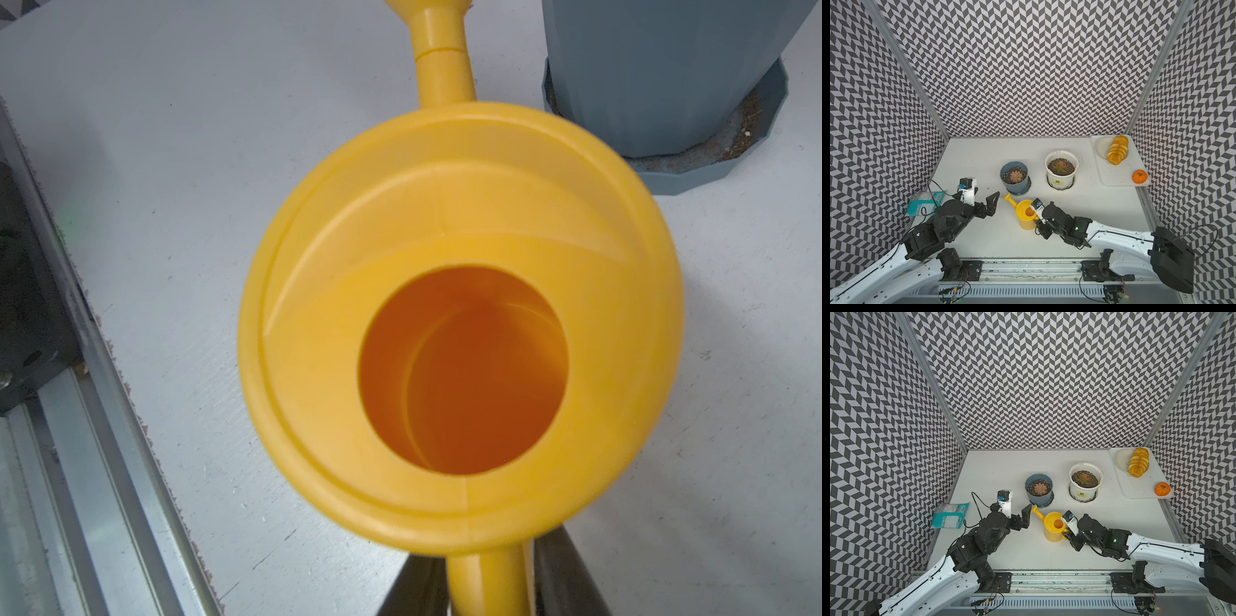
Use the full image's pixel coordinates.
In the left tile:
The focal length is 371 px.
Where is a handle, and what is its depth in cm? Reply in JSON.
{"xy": [486, 574], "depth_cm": 6.8}
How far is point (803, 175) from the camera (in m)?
0.214
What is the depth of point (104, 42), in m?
0.320
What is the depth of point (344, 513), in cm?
6.1
